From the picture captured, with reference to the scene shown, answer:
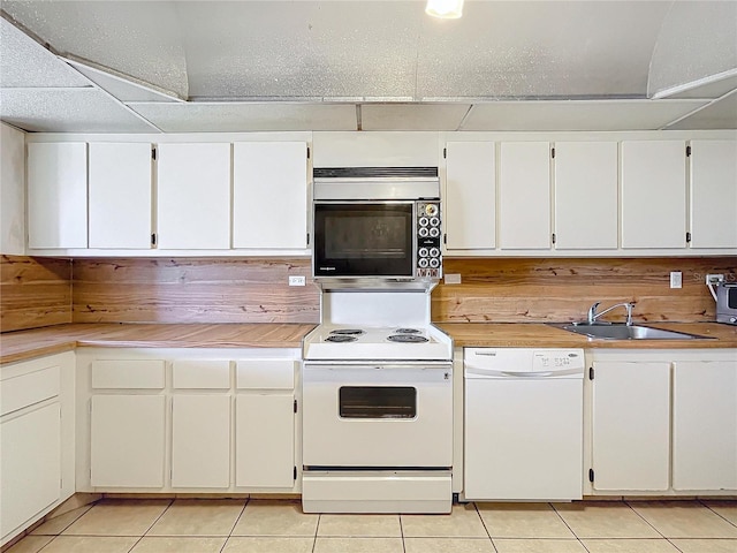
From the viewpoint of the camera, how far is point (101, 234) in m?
2.38

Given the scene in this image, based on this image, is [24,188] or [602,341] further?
[24,188]

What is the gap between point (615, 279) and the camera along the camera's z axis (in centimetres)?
267

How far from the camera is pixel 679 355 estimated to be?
201cm

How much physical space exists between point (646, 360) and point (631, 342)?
11 cm

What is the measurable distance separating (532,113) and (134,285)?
2631 millimetres

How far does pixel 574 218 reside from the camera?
2.35 meters

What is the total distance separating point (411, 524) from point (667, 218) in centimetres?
215

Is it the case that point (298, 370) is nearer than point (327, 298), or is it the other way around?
point (298, 370)

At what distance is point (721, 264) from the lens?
8.70ft

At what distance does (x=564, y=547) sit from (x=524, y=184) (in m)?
1.79

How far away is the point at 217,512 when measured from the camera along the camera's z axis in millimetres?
2027

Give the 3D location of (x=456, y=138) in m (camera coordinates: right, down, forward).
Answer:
(0.51, -0.79, 2.36)

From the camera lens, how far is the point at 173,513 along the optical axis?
2018 mm

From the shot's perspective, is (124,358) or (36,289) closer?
(124,358)

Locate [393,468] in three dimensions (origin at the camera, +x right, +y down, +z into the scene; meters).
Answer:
(0.12, 0.94, 2.01)

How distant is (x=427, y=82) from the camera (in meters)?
1.93

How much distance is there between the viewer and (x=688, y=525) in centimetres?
193

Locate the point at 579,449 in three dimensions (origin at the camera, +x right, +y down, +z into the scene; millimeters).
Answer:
(1032, 847, 2010)

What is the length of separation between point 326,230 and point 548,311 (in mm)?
1539

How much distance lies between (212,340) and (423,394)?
1082 mm
